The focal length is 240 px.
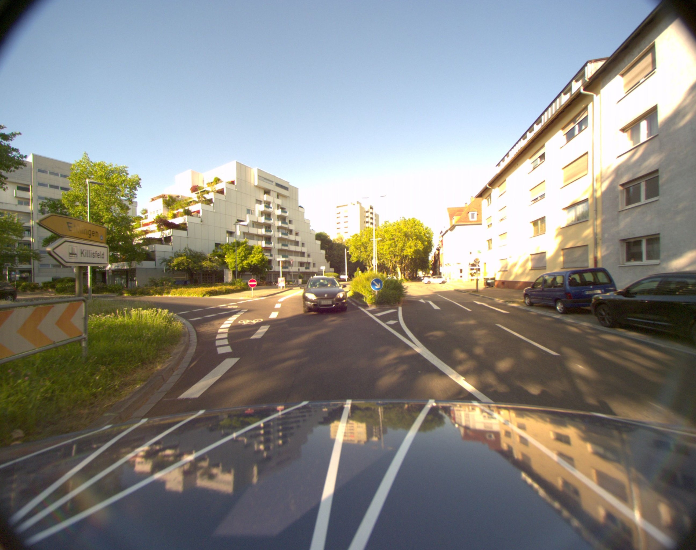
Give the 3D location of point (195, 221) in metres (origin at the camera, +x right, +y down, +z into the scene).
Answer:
(-27.90, -10.22, 44.22)

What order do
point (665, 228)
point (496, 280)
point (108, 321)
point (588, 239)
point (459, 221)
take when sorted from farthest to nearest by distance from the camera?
point (459, 221) → point (496, 280) → point (588, 239) → point (665, 228) → point (108, 321)

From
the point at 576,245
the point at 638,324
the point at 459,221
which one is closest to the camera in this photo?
the point at 638,324

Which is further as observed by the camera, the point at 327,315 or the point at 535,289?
the point at 535,289

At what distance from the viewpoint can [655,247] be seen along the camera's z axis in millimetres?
11102

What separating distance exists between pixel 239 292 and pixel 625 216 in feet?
90.3

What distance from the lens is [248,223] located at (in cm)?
5260

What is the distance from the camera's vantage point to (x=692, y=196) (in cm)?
918

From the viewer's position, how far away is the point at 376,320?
8570 millimetres

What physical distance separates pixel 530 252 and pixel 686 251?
11834 millimetres

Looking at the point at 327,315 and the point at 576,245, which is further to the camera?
the point at 576,245

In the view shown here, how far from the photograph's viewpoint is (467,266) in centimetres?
4813

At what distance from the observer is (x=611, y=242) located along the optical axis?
41.8 feet

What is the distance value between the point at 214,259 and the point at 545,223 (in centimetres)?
4359

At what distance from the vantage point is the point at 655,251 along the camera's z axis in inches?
438

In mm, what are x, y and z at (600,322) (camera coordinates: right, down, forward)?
(7808, 1384, 7587)

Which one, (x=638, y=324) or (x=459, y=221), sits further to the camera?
(x=459, y=221)

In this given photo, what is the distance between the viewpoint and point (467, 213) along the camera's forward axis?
161ft

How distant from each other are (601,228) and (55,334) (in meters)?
20.8

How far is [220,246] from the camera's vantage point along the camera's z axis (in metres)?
44.8

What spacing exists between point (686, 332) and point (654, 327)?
2.20ft

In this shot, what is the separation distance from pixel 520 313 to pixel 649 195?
10.1 metres

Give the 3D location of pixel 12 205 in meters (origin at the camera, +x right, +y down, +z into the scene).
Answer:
(-75.84, -16.14, 55.04)
